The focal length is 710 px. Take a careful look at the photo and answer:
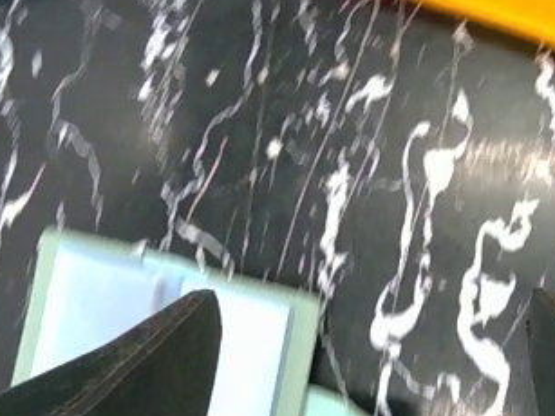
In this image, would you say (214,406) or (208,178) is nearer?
(214,406)

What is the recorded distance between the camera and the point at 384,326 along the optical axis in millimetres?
321

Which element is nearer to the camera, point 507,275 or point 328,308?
point 507,275

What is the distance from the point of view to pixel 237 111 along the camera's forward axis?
35.2cm

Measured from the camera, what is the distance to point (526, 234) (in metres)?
0.300

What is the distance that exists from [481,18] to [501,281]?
11.3 centimetres

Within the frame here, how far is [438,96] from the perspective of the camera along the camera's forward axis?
317mm

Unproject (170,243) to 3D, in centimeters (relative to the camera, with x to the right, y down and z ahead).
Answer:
(-5.2, 1.8, 36.2)

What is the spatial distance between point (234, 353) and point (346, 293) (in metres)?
0.058

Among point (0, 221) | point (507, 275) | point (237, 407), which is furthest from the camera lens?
point (0, 221)

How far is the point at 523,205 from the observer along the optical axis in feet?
0.987

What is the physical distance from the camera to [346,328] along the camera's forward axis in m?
0.327

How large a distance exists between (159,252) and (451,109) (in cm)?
15.9

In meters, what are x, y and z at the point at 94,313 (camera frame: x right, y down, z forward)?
(-0.088, 0.052, 0.363)

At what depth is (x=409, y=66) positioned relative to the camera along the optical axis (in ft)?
1.057

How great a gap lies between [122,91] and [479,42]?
182 millimetres

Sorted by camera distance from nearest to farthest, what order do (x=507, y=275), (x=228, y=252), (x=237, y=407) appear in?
(x=507, y=275) < (x=237, y=407) < (x=228, y=252)

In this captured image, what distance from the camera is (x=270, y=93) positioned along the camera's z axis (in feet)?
1.137

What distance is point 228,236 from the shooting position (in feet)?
1.151

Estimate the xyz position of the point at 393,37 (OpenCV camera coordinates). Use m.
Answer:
(0.054, -0.079, 0.326)

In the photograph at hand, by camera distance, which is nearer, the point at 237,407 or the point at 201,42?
the point at 237,407

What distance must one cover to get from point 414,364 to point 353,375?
2.9 cm

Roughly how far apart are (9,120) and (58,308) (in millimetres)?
106
